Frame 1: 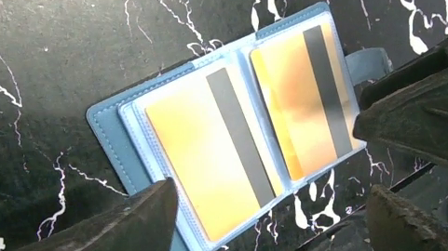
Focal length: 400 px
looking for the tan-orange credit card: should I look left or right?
Right
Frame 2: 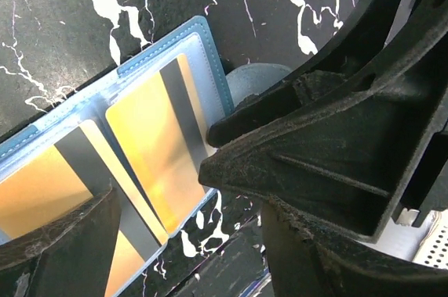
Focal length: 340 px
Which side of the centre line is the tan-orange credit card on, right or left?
Left
